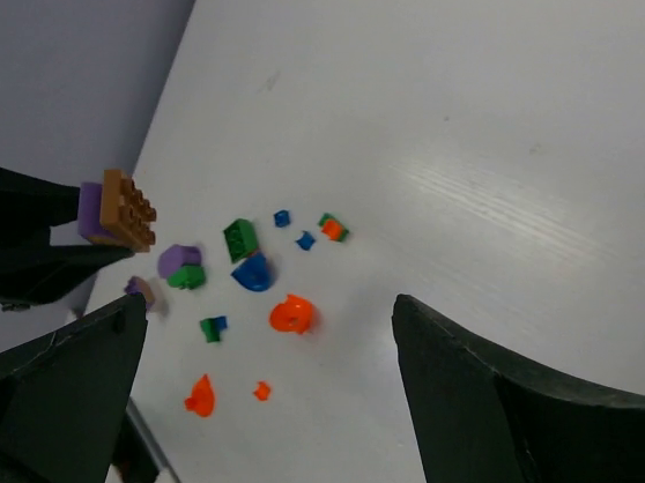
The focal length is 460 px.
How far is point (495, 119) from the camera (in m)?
0.376
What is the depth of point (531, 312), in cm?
34.5
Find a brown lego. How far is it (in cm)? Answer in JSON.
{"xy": [127, 213], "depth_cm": 25.2}
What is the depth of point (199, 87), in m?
0.674
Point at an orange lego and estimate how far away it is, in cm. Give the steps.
Position in the image: (201, 401)
Endpoints: (195, 412), (211, 384)
Apparent size = sqrt((211 - 195)^2 + (412 - 384)^2) = 32 px
Physical size: about 4.4 cm
Depth = focal length * physical size / apparent size = 460 * 4.4 / 32 = 63.3 cm
